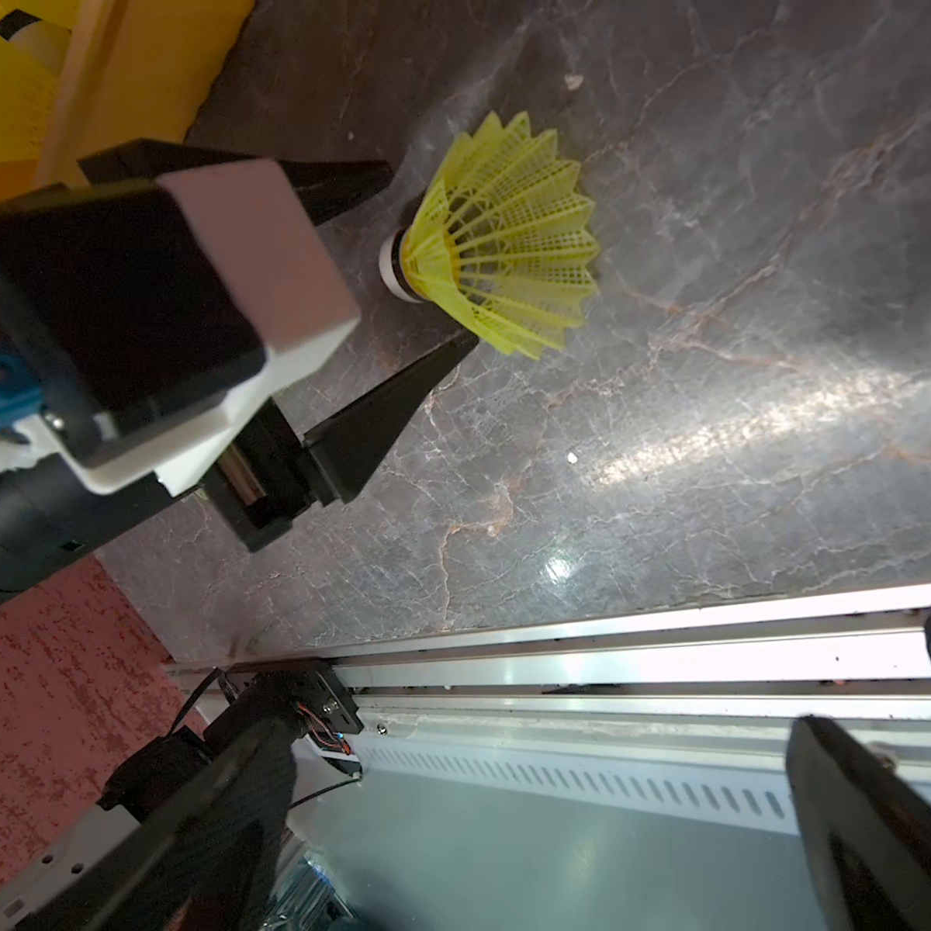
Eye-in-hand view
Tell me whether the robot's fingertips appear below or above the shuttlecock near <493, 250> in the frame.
Below.

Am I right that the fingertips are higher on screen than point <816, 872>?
Yes.

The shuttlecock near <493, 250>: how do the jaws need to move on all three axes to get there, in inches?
0.7 inches left, 2.6 inches up, 5.4 inches forward.

